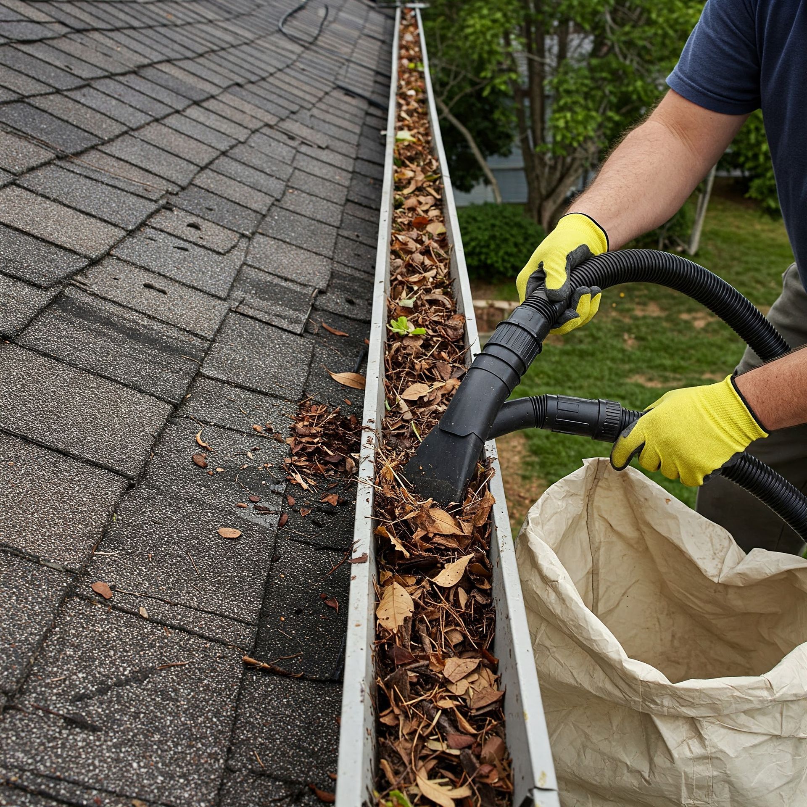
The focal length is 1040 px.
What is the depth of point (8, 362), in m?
1.134
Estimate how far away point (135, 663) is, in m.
0.951
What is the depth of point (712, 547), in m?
1.340
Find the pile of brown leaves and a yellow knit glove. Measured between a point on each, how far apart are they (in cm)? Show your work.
Pile of brown leaves: at (322, 443), depth ~ 125.3 cm
Yellow knit glove: at (690, 432), depth ~ 127.8 cm
Offset in the image plane ~ 45.0 cm
Depth offset = 127.8 - 125.3 = 2.5 cm
Distance = sqrt(offset in the image plane**2 + depth offset**2) = sqrt(45.0**2 + 2.5**2) = 45.1 cm
